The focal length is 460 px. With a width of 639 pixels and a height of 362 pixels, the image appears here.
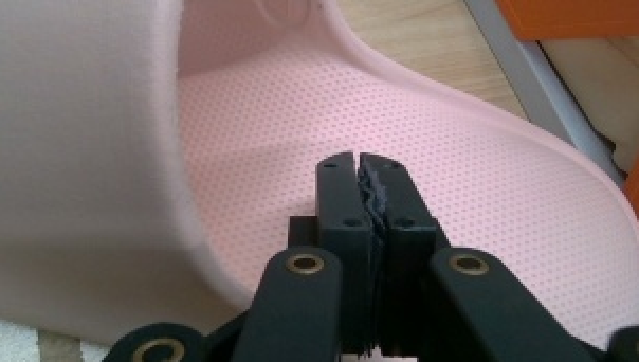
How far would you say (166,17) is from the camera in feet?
0.20

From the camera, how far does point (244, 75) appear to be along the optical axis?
12.9 centimetres

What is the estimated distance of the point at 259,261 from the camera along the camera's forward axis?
0.10m

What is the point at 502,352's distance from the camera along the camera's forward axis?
54 millimetres

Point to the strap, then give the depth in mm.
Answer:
[22,100], 64 mm

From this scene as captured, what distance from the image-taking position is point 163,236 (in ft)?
0.23

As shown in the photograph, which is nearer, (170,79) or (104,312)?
(170,79)

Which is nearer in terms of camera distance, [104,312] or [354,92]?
[104,312]

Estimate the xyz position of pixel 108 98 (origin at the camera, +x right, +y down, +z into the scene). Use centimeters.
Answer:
(-2.9, -1.1, 6.3)

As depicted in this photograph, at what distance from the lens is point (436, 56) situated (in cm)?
18.0

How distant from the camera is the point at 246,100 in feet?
0.42

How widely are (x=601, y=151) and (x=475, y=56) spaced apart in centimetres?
5.9

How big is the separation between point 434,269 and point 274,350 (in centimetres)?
3.0

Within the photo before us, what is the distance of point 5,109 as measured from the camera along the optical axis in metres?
0.07

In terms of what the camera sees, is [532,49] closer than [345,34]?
No

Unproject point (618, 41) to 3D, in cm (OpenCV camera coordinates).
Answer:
(9.6, -4.5, 14.9)

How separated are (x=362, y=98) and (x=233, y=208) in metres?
0.04

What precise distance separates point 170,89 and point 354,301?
0.151 feet
